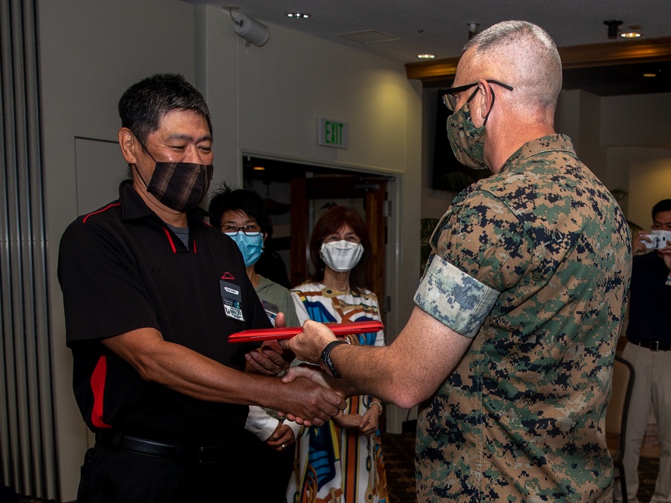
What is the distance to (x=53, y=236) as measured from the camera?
13.1 feet

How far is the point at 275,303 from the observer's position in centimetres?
339

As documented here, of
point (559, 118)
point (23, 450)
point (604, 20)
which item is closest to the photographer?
point (23, 450)

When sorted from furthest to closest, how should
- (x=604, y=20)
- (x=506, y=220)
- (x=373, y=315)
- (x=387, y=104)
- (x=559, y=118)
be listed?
(x=559, y=118) → (x=387, y=104) → (x=604, y=20) → (x=373, y=315) → (x=506, y=220)

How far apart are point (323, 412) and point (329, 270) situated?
5.98 feet

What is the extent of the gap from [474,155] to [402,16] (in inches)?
146

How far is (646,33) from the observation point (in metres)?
5.42

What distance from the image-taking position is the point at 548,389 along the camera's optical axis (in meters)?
1.41

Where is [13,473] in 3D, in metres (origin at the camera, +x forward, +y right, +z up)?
(4.31, -1.95, -1.34)

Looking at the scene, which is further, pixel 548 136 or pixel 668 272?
pixel 668 272

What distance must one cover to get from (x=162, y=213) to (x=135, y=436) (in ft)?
1.99

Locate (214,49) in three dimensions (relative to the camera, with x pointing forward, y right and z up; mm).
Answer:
(4791, -818, 1364)

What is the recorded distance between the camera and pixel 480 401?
1426mm

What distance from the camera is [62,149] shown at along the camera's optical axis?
402 centimetres

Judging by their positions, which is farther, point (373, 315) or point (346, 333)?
point (373, 315)

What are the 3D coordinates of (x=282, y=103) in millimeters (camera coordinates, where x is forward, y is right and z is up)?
(5315, -393, 1113)

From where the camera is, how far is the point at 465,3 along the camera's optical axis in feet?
15.5

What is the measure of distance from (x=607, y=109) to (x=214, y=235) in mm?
9247

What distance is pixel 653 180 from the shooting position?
10.9 meters

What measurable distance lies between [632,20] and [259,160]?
2895 mm

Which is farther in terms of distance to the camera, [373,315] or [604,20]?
[604,20]

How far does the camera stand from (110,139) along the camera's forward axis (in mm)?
4268

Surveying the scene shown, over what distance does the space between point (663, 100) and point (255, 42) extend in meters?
6.95
